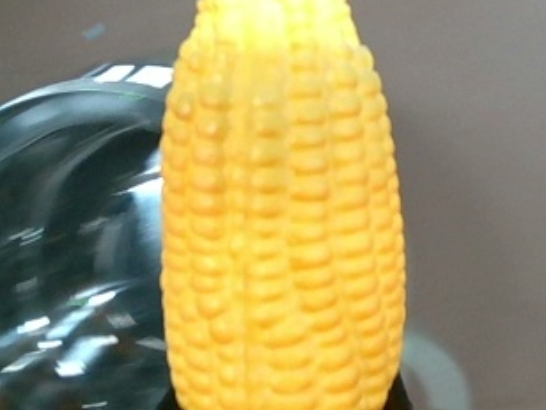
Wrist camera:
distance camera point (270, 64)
4.5 in
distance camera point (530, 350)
16.2 in
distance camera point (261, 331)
4.8 in
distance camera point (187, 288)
5.0 in
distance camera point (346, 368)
4.9 in
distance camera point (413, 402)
17.1 in
